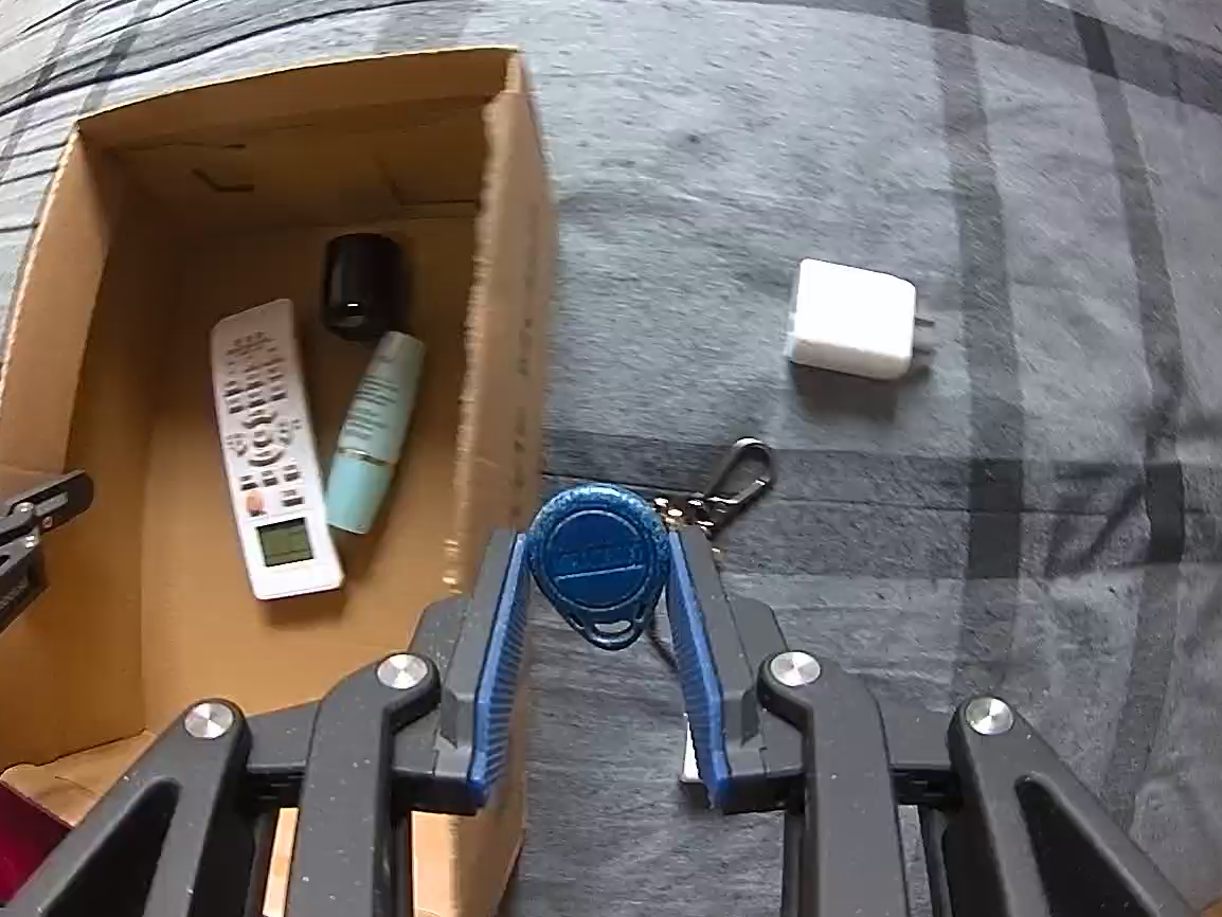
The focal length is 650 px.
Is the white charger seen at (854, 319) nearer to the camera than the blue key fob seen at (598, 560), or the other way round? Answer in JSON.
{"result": "blue key fob"}

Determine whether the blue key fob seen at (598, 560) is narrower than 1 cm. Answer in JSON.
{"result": false}

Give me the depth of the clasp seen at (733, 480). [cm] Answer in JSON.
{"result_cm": 26.6}

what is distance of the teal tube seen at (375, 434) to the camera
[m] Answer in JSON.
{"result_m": 0.262}

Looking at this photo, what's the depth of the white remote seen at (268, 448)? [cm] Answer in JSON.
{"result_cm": 26.5}

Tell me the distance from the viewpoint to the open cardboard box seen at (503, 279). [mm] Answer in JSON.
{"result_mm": 202}

